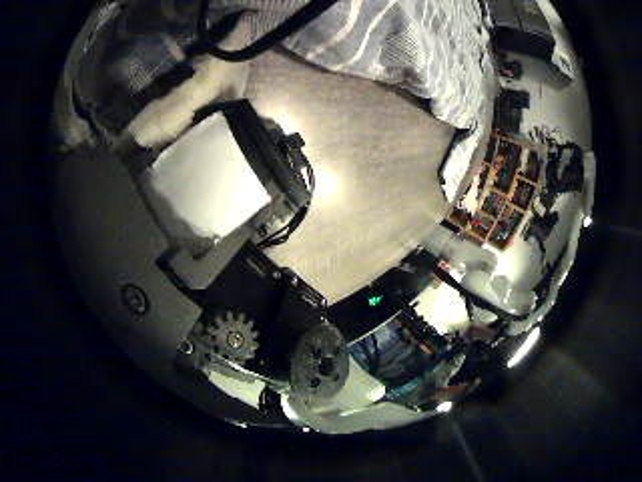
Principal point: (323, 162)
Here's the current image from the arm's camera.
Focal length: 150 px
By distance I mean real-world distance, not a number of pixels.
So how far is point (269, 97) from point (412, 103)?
They're about 11.7 centimeters apart.

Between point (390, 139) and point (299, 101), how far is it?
I get 7.8 centimeters.

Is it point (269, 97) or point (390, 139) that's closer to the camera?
Point (269, 97) is nearer the lens.

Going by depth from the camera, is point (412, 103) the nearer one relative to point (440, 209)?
yep

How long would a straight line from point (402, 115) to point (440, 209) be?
Roughly 27.6 centimeters.

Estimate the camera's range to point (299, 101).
Roughly 7.5 centimeters from the viewpoint.

